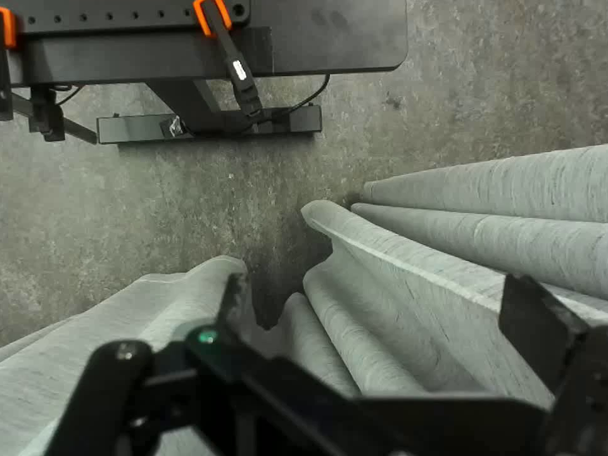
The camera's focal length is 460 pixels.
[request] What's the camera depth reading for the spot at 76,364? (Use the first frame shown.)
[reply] 59 centimeters or so.
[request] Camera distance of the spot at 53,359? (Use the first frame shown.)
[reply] Looks like 58 centimeters.
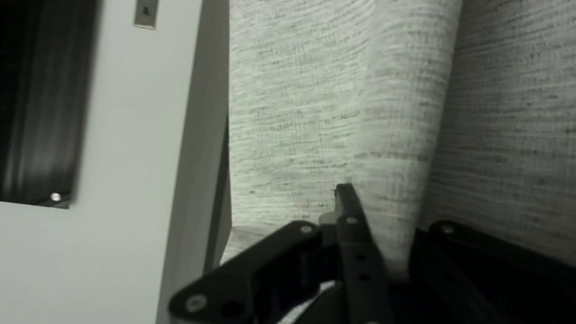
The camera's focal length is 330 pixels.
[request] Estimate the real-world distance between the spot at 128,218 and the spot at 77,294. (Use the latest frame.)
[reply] It's about 33 centimeters.
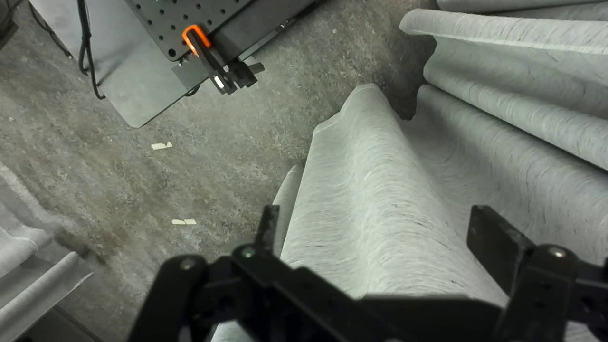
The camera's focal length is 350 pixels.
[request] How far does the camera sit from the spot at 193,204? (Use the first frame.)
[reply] 136 centimeters, roughly.
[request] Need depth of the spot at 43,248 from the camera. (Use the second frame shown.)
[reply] It's 118 centimeters away.
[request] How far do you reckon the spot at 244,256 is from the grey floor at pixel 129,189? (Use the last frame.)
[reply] About 184 centimeters apart.
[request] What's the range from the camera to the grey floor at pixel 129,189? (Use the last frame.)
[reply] Roughly 174 centimeters from the viewpoint.
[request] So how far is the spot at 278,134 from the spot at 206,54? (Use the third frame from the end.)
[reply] About 90 centimeters, straight-line.
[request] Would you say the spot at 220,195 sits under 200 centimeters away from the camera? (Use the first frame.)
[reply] yes
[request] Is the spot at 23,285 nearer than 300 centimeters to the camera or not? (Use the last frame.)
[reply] yes
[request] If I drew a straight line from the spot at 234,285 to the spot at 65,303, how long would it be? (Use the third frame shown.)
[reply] Straight line: 256 centimeters.
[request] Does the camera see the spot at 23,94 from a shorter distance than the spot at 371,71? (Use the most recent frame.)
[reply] no
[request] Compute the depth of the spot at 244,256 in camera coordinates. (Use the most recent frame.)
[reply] Somewhere near 11 centimeters.
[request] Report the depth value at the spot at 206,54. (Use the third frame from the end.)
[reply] The depth is 47 centimeters.
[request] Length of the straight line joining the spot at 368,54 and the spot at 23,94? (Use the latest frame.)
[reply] It comes to 156 centimeters.
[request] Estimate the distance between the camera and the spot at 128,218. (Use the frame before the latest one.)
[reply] Depth: 122 centimeters.
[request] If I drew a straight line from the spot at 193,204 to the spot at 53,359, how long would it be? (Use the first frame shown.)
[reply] About 81 centimeters, straight-line.
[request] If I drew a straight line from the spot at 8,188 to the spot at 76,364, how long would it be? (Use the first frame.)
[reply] Roughly 99 centimeters.
